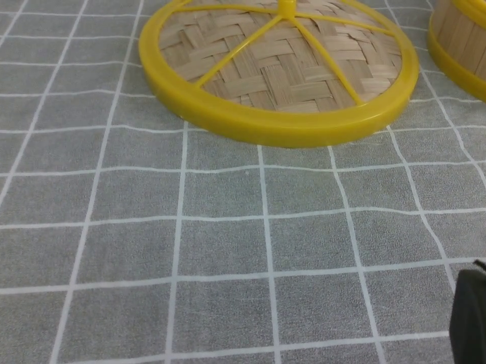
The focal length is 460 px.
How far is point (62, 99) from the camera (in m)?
0.310
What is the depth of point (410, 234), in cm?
26.4
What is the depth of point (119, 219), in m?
0.246
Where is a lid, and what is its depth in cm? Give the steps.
Position in the image: (280, 65)
Edge pixels: (146, 73), (418, 73)
Size in pixels = 418 − 146 = 272 px
True size ≈ 20.6 cm
Depth = focal length × true size / size in pixels = 460 × 20.6 / 272 = 34.8 cm
